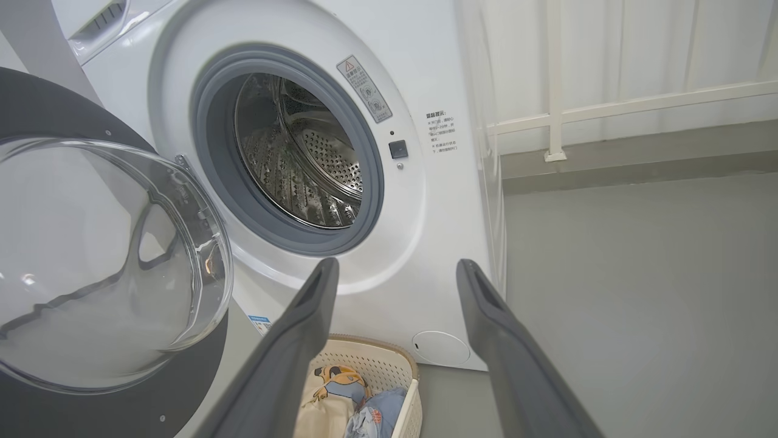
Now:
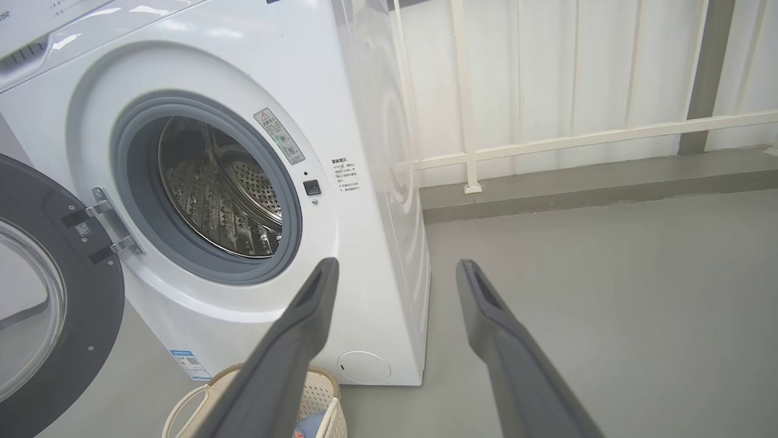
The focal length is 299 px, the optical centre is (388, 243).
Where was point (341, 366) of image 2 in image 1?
[416, 345]
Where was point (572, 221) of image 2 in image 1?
[681, 195]
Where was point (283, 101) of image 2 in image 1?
[374, 43]
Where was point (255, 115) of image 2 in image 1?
[338, 66]
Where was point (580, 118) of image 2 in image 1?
[697, 69]
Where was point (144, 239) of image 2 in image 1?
[224, 208]
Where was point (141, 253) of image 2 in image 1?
[222, 221]
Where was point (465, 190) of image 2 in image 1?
[546, 157]
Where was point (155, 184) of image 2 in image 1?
[233, 151]
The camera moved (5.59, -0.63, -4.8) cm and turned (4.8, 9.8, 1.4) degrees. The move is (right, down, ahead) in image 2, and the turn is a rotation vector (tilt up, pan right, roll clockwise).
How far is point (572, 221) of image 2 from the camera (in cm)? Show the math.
Match in image 1: (681, 195)
Lens distortion: too large to triangulate
Estimated depth ≈ 106.3 cm
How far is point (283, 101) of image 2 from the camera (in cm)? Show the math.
Match in image 1: (374, 43)
Lens distortion: small
With the camera's turn undone = (374, 43) rotated by (-4.8, -9.8, -1.4) degrees = (319, 74)
Disparity in x = 319 − 283 = 36 px
Pixels from centre = 319 − 388 = -69 px
Depth = (focal length × move right − pixels from centre × move ahead) ÷ disparity = (299 × 5.59 − (-69) × (-4.8)) ÷ 36 = (1671.41 − 331.2) ÷ 36 = 1340.21 ÷ 36 = 37.2 cm
